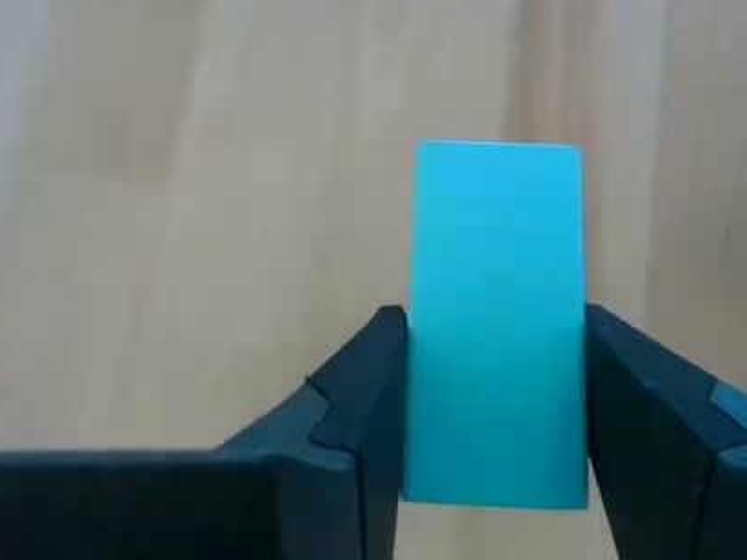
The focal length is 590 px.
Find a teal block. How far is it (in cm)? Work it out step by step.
Pixel: (497, 231)
Edge pixels: (494, 504), (506, 144)
Size in the image = √((506 − 494)² + (504 − 144)²) = 360 px
Physical size ≈ 6.0 cm
Distance from the camera = focal length × physical size ÷ size in the image = 590 × 6.0 ÷ 360 = 9.8 cm
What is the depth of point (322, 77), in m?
0.18
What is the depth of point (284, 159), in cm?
17.2
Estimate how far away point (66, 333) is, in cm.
15.7
